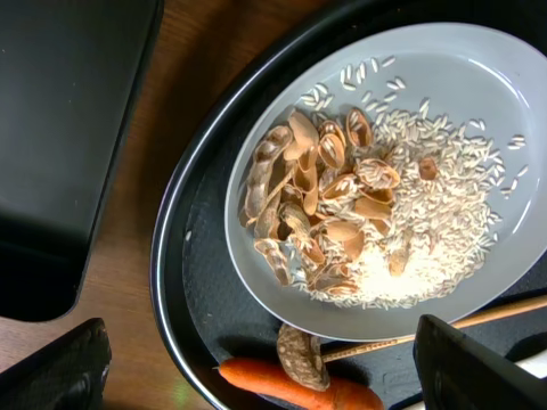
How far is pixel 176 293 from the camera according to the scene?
22.9 centimetres

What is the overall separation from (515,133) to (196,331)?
227mm

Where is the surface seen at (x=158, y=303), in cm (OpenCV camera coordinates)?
(-6.9, 5.9, 22.0)

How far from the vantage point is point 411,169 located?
19.2 centimetres

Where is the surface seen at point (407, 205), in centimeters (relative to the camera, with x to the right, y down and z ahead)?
(7.0, 0.0, 19.4)

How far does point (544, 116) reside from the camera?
18.8 cm

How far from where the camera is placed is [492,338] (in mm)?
280

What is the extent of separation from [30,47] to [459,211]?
0.764 feet

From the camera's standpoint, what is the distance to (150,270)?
0.21 m

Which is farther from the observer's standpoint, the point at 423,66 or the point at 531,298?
the point at 531,298

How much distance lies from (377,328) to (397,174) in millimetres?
112

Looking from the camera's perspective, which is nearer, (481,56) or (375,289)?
(481,56)

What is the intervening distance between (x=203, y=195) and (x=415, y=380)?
0.23 meters

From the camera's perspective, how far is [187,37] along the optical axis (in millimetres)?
168

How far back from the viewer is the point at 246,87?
163 millimetres

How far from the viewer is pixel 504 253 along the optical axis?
232mm

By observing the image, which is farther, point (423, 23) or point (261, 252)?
point (261, 252)

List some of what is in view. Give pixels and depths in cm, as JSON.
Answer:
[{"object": "plate", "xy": [515, 103], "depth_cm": 19.1}, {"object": "shells", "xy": [316, 187], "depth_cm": 19.3}]
